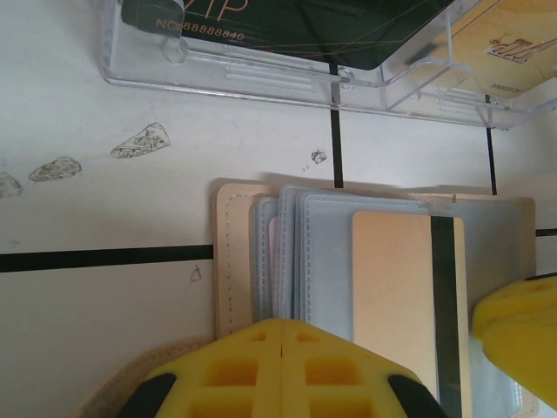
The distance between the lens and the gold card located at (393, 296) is 110mm.
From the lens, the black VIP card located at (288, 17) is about 96mm away.
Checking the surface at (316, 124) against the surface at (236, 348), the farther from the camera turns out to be the surface at (316, 124).
